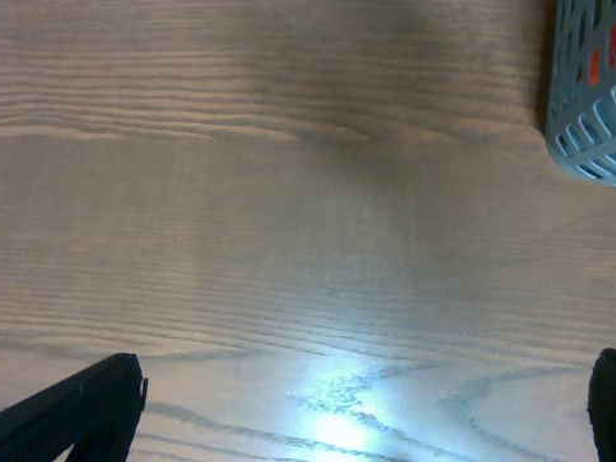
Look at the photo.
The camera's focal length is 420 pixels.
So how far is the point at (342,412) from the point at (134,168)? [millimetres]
about 277 millimetres
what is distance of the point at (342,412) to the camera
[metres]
about 0.339 metres
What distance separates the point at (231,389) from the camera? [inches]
about 14.0 inches
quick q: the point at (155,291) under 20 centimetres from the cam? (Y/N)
N
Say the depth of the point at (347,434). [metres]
about 0.337 metres
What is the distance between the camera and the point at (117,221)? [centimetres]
about 38.2 centimetres
